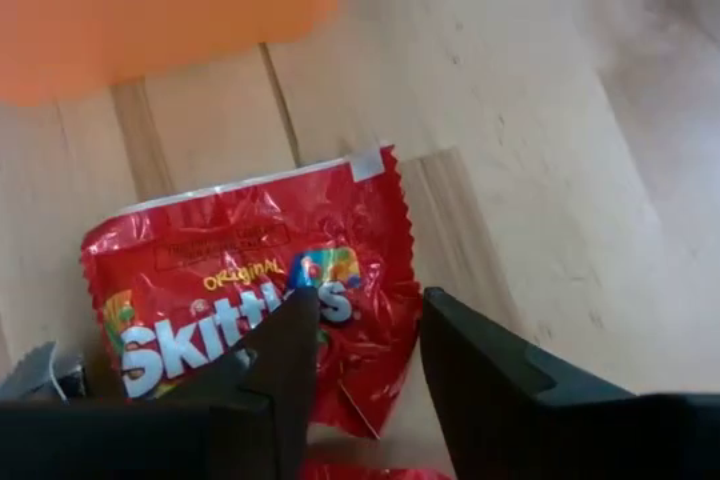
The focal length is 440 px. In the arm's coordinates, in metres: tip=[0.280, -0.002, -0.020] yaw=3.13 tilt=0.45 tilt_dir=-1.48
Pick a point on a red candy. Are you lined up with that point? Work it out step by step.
Red candy: at (250, 300)
Spot straight below the gripper: (378, 311)
Offset right in the image ≈ -0.028 m
Offset up in the image ≈ 0.004 m
Image right, in the arm's axes = (cos(yaw), sin(yaw)) = (cos(3.13), sin(3.13)) = (-1.000, 0.012)
Image up, in the arm's axes = (-sin(yaw), cos(yaw)) = (-0.012, -1.000)
Move = offset right · image right + offset up · image up = -0.028 · (-1.000, 0.012) + 0.004 · (-0.012, -1.000) = (0.028, -0.004) m
New position = tip + move = (0.280, -0.002) + (0.028, -0.004) = (0.308, -0.006) m
Distance to move = √(0.028² + (-0.004)²) = 0.028 m
Lined up (within 0.02 m)? 0.028 ≥ 0.02, so no
